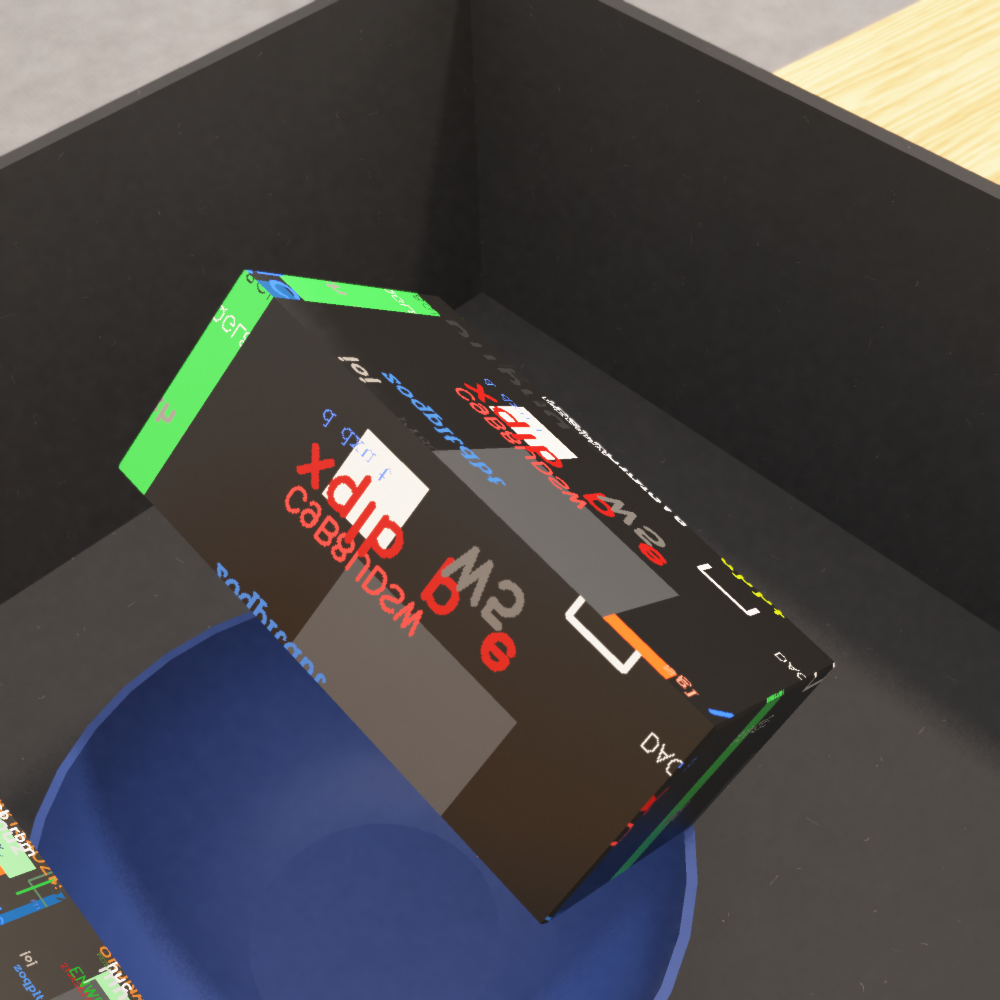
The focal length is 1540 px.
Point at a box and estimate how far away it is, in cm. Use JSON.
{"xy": [469, 578], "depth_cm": 35.6}
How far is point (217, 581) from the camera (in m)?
0.573
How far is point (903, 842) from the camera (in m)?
0.494
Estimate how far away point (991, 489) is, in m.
0.513
